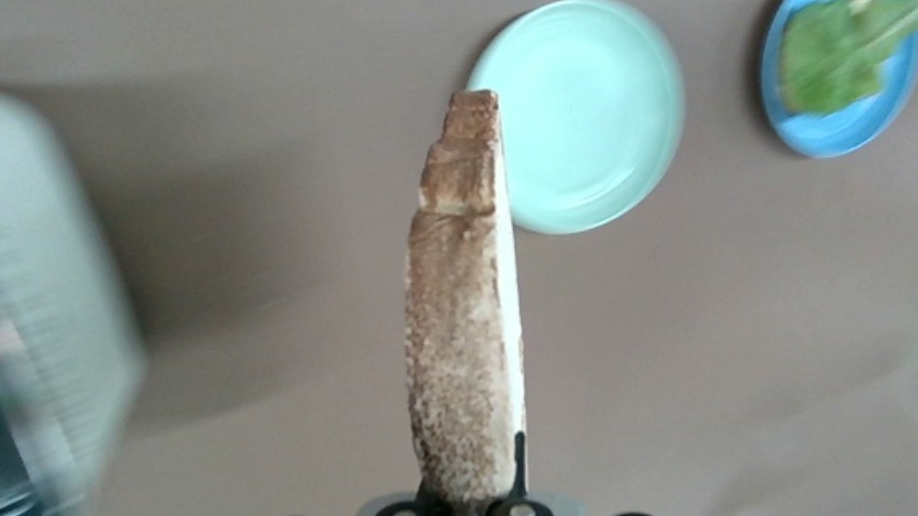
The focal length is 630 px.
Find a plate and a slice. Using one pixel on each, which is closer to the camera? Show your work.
Plate: at (584, 73), depth ≈ 54.3 cm
Slice: at (467, 381), depth ≈ 11.5 cm
Comparison: 11.5 < 54.3
Answer: slice
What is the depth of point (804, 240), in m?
0.699
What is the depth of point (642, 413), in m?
0.686
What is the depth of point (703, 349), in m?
0.691
